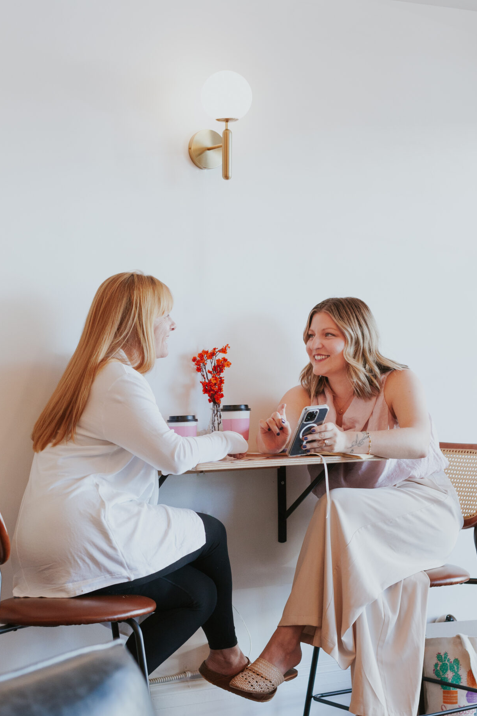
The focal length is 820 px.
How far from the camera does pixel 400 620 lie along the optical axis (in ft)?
7.66

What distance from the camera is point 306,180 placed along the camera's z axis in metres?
2.89

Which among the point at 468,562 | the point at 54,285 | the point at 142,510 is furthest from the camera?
the point at 468,562

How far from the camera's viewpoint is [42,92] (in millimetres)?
2590

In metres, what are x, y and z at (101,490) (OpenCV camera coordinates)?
(-0.36, 0.35, 2.13)

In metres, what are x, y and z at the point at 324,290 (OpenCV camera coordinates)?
(0.30, -0.23, 2.87)

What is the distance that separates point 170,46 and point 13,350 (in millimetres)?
1125

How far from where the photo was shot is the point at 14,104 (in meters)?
2.56

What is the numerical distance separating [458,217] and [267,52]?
36.2 inches

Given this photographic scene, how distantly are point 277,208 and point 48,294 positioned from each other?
839mm

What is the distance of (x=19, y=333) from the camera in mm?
2502

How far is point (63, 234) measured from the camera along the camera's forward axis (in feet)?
8.41

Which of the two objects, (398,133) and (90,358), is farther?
(398,133)

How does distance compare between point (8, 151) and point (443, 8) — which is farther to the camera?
point (443, 8)

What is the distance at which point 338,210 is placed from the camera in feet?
9.59

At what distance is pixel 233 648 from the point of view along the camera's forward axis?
240cm

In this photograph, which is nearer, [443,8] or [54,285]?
[54,285]

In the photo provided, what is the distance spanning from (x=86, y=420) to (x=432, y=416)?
1.36m

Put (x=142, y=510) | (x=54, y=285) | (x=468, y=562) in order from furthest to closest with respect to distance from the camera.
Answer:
(x=468, y=562) → (x=54, y=285) → (x=142, y=510)

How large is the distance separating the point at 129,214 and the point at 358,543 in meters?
1.25

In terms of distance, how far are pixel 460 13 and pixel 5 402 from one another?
2.23 meters

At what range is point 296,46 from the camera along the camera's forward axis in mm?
2922

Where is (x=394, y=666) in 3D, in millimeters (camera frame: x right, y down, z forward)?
(451, 889, 2295)
